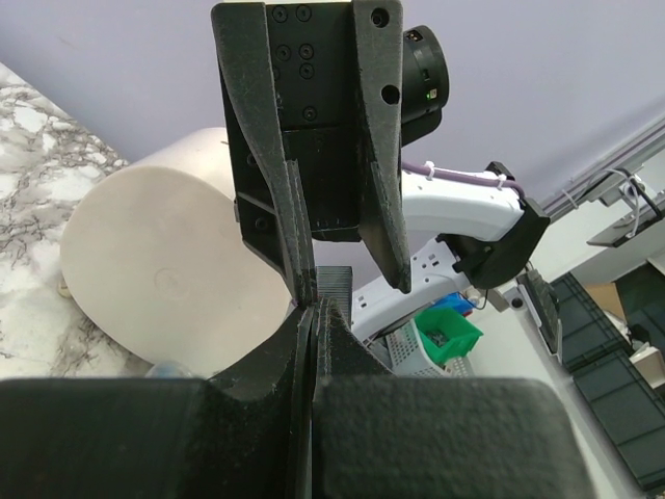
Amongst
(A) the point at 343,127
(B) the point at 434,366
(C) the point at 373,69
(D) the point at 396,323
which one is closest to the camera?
(C) the point at 373,69

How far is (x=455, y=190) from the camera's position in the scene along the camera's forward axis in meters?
0.375

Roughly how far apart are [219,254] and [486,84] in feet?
1.713

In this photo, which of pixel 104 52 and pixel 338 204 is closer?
pixel 338 204

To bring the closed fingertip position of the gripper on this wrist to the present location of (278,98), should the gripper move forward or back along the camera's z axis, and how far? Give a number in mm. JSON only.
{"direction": "forward", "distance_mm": 30}

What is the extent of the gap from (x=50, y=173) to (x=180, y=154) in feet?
0.945

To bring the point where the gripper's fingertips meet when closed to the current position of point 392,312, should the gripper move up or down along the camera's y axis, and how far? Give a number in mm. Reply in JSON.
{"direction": "down", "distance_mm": 53}

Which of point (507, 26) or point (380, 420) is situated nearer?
point (380, 420)

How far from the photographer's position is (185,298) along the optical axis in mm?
415

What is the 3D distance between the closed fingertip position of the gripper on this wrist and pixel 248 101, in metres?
0.083

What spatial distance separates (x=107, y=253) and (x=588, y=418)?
2388 mm

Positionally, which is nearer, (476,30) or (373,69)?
(373,69)

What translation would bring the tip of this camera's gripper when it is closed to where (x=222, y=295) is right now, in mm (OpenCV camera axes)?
(-107, 22, 260)

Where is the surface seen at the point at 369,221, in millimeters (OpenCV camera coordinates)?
(13, -13, 166)

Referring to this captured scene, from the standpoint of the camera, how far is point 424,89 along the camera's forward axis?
261 mm

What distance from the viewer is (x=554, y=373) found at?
229.0 centimetres

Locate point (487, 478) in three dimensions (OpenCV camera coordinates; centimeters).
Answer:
(1.1, 1.6, 2.9)

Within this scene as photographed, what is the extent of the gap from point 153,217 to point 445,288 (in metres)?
0.332

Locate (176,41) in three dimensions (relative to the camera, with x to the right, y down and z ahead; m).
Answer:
(-0.247, -0.329, 0.622)

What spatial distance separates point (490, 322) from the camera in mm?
2450

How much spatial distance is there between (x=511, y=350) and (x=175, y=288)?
238.3 cm

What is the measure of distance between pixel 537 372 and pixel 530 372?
0.045 meters

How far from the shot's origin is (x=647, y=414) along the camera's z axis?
1.905 meters

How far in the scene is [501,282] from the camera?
48.3 centimetres

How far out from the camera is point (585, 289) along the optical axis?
254.0 centimetres

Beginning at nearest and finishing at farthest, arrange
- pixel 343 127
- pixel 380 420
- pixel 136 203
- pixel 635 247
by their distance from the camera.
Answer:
1. pixel 380 420
2. pixel 343 127
3. pixel 136 203
4. pixel 635 247

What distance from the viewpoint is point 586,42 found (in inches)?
24.33
